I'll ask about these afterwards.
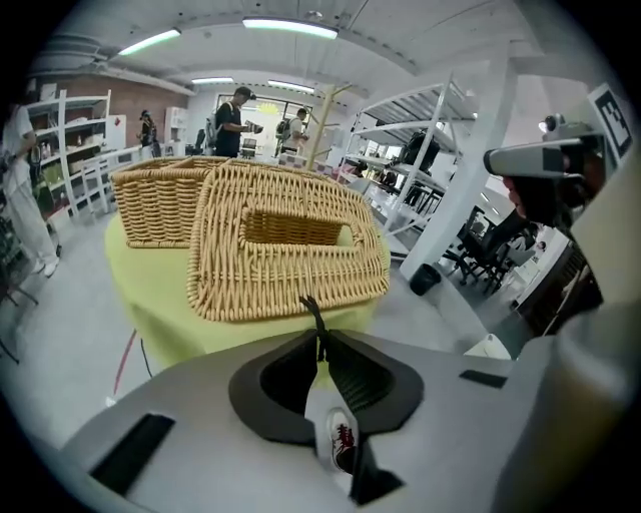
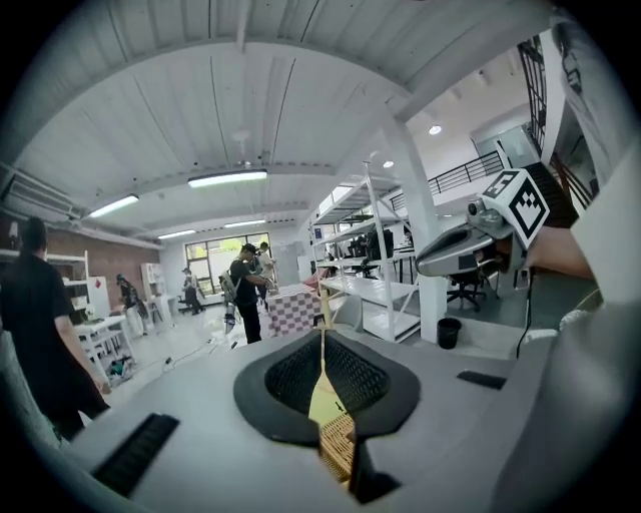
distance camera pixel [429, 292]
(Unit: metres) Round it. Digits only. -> 1.4
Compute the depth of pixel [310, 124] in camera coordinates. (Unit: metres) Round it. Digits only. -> 1.6
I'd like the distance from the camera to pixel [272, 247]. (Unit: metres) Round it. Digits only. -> 5.4
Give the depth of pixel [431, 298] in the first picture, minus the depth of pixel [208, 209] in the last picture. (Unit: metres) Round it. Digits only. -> -2.0
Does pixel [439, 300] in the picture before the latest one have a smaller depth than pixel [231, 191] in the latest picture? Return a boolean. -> true
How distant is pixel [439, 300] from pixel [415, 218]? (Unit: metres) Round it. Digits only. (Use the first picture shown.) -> 0.9
